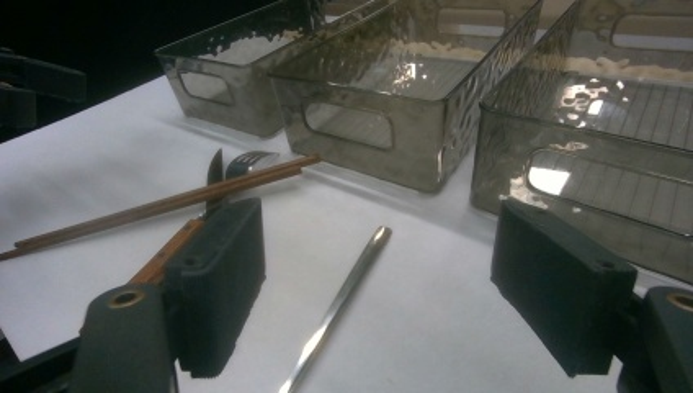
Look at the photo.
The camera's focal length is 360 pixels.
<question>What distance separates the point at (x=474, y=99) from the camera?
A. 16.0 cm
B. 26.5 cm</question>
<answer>B. 26.5 cm</answer>
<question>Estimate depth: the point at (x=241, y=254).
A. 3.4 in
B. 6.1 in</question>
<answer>A. 3.4 in</answer>
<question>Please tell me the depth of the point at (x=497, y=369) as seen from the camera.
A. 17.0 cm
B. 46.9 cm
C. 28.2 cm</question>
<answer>A. 17.0 cm</answer>
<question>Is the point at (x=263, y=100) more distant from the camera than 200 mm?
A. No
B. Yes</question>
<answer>B. Yes</answer>
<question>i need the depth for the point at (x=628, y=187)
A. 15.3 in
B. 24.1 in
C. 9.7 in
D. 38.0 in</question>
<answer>C. 9.7 in</answer>
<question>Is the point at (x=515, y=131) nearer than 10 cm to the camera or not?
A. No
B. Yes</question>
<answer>A. No</answer>
